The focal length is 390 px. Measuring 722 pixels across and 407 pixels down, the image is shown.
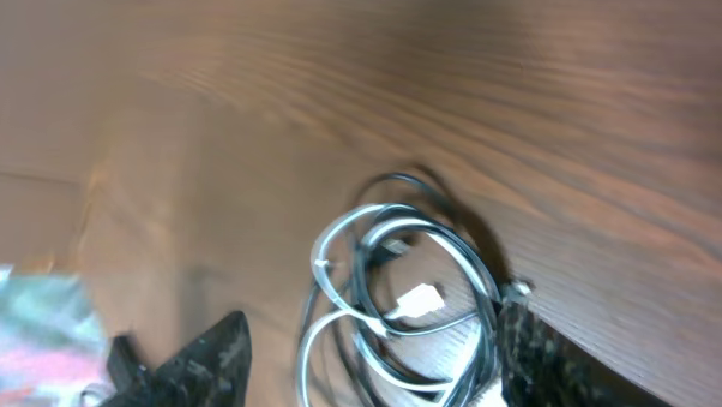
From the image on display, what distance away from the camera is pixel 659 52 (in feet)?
0.665

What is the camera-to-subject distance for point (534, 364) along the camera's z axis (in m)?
0.075

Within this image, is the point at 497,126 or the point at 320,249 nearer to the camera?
the point at 497,126

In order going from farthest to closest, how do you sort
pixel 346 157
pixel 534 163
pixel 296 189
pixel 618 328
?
pixel 296 189 > pixel 346 157 > pixel 534 163 > pixel 618 328

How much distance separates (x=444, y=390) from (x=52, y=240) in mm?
900

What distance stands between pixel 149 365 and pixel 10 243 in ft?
1.570

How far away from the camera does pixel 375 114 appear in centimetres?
32.7

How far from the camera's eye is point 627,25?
0.702 ft

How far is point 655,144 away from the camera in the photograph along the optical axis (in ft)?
0.651

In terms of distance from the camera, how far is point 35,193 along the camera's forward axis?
0.764m

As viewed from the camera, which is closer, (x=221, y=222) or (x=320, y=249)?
(x=320, y=249)

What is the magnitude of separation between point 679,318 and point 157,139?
26.29 inches

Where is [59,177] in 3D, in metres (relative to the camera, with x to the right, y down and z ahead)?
(-0.608, -0.053, 0.781)

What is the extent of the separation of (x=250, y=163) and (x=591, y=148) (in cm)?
33.9

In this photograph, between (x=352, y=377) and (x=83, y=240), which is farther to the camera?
(x=83, y=240)

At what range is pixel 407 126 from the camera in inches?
11.95

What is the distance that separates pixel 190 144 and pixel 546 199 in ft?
1.562

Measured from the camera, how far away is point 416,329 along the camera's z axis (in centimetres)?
27.5

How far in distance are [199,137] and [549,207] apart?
0.455 meters

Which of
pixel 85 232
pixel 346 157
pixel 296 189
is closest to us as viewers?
pixel 346 157

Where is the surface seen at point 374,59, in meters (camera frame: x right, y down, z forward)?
(0.012, -0.124, 0.336)

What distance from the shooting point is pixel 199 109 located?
21.31 inches

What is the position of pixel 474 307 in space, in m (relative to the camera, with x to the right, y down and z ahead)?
(0.073, 0.067, 0.250)
